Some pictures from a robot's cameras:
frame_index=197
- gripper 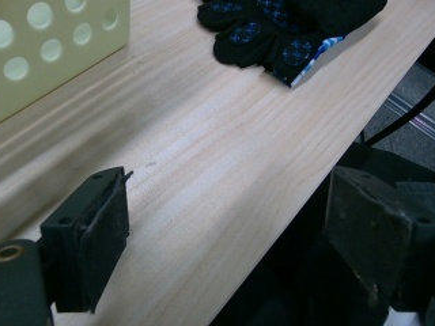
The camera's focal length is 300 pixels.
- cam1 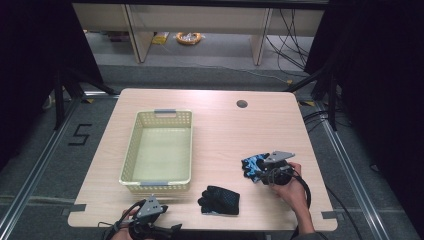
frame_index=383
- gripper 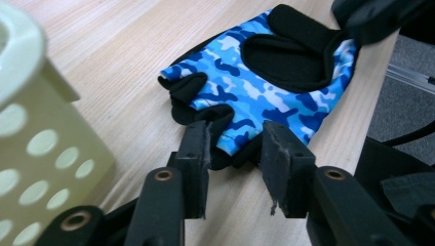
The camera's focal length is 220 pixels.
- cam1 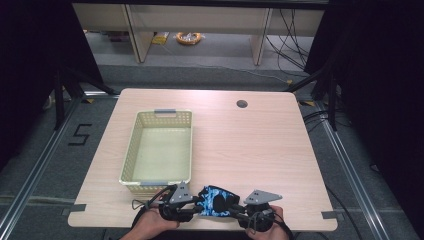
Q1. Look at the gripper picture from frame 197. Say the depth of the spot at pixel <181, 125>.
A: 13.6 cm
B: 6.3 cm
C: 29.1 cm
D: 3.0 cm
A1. A: 13.6 cm

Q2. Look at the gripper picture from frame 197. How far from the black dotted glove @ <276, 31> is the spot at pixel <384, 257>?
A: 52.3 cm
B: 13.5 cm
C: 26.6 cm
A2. B: 13.5 cm

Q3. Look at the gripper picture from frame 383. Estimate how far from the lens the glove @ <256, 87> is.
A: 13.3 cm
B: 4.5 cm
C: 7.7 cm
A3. A: 13.3 cm

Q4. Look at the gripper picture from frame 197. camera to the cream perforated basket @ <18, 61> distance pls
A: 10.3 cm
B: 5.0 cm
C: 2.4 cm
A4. A: 10.3 cm

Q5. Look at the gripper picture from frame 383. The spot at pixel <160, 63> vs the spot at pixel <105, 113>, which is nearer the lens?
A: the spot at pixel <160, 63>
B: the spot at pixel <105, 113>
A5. B: the spot at pixel <105, 113>

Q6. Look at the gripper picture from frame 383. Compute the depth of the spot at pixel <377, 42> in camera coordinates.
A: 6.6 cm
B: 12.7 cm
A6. B: 12.7 cm

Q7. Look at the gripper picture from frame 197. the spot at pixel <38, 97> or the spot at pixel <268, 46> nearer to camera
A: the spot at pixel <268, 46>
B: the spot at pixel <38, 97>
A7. B: the spot at pixel <38, 97>

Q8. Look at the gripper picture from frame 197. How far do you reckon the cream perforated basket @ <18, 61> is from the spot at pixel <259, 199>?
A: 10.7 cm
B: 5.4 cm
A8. A: 10.7 cm

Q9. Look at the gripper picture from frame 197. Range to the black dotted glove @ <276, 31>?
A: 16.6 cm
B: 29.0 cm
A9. A: 16.6 cm

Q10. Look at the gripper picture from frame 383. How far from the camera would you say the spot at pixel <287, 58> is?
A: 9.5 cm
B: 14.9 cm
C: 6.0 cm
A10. B: 14.9 cm

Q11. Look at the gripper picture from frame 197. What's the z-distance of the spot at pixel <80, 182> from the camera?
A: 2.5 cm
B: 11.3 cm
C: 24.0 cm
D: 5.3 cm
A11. B: 11.3 cm

